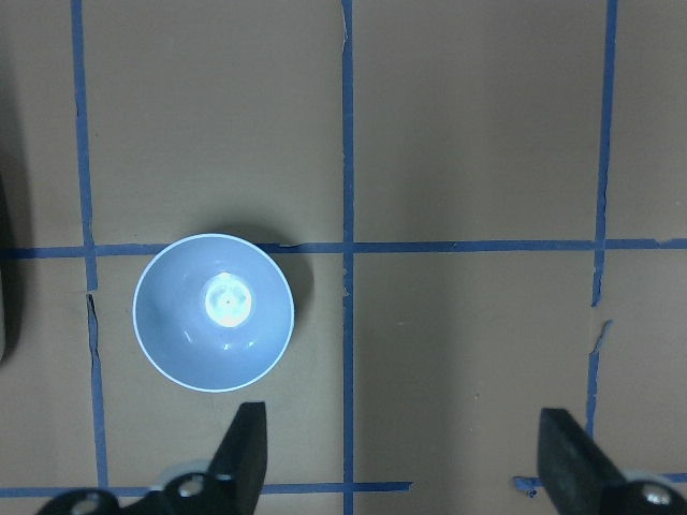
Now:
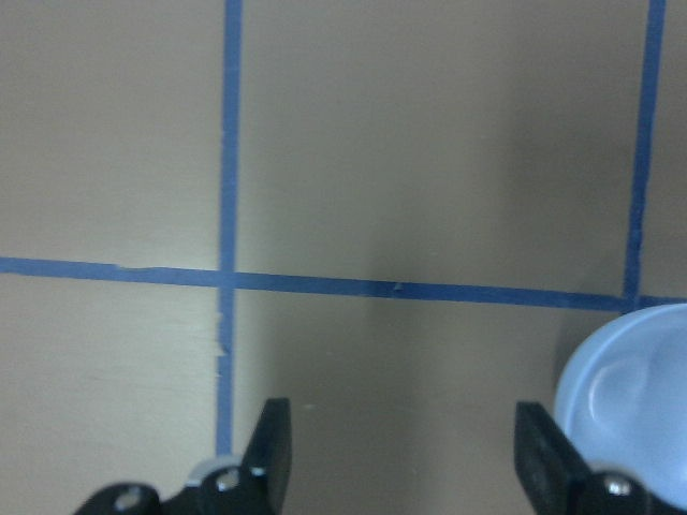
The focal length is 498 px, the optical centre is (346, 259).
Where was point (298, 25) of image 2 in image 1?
[384, 81]
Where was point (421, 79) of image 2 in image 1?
[464, 109]
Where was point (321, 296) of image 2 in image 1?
[409, 253]
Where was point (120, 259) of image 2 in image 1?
[280, 239]
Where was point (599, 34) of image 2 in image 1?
[575, 71]
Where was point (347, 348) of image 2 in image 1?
[428, 285]
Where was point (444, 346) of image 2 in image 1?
[490, 278]
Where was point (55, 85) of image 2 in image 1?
[231, 131]
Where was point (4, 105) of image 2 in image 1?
[199, 147]
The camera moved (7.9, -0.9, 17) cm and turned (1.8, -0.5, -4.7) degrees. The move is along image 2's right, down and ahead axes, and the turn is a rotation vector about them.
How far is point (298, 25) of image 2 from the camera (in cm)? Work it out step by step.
Same point in image 1: (384, 81)
Lens distortion: small
Without the rotation = (384, 81) rotated by (-1.8, 0.5, 4.7) degrees = (402, 102)
Parallax in x = 402 - 298 = 104 px
Pixels from centre = 402 - 346 = 56 px
Depth = (focal length * move right - pixels from centre * move ahead) / parallax = (498 * 7.9 - 56 * 17) / 104 = (3934.2 - 952) / 104 = 2982.2 / 104 = 28.7 cm
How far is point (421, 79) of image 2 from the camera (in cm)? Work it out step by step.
Same point in image 1: (464, 109)
Lens distortion: small
Without the rotation = (464, 109) rotated by (-1.8, 0.5, 4.7) degrees = (479, 136)
Parallax in x = 479 - 421 = 58 px
Pixels from centre = 479 - 346 = 133 px
Depth = (focal length * move right - pixels from centre * move ahead) / parallax = (498 * 7.9 - 133 * 17) / 58 = (3934.2 - 2261) / 58 = 1673.2 / 58 = 28.8 cm
